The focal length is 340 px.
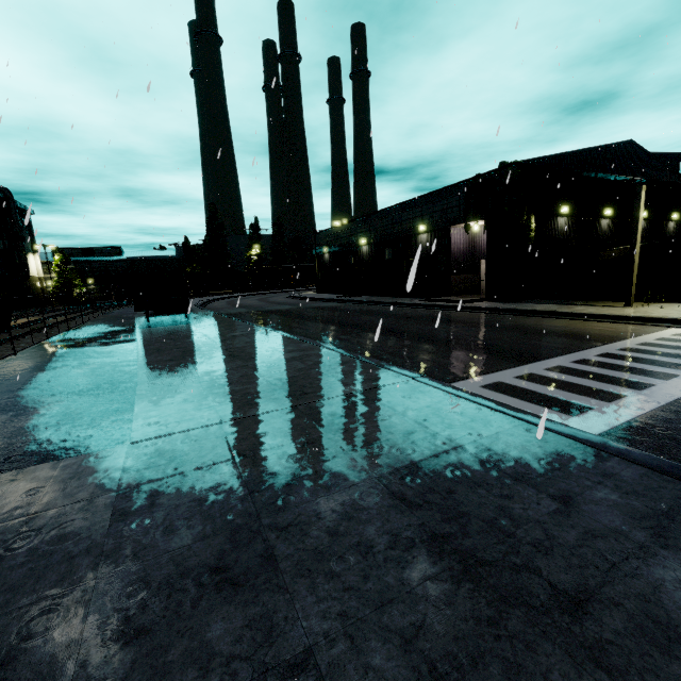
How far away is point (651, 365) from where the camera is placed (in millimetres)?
7852

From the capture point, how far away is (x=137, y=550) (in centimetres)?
284

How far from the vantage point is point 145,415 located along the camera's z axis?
580 centimetres

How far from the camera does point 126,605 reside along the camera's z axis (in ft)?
7.72

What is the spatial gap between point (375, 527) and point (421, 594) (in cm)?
70

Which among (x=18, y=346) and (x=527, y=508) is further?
(x=18, y=346)

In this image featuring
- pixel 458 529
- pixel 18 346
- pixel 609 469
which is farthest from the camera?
pixel 18 346

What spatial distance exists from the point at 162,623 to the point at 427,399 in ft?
14.9

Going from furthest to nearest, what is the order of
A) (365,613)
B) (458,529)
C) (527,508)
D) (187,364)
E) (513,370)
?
(187,364), (513,370), (527,508), (458,529), (365,613)

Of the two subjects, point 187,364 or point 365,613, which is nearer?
point 365,613

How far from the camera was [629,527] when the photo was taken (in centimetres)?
280

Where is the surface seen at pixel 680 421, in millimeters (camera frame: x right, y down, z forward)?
(5082, 1217, 5090)

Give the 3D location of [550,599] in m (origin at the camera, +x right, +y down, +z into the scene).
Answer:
(1.38, 1.70, 2.23)

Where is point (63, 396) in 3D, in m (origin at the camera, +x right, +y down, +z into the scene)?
(-6.79, 1.37, 8.34)

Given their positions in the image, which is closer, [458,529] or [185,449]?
[458,529]

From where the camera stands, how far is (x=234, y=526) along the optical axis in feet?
10.1

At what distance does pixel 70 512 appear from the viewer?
3387 mm

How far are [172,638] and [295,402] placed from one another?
397cm

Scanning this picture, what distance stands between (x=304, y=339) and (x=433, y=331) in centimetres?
539

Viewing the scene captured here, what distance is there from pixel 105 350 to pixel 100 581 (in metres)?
14.3

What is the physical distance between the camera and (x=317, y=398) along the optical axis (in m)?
6.15

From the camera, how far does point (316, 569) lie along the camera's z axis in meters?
2.56

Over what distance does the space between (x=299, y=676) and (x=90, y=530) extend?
7.88 feet
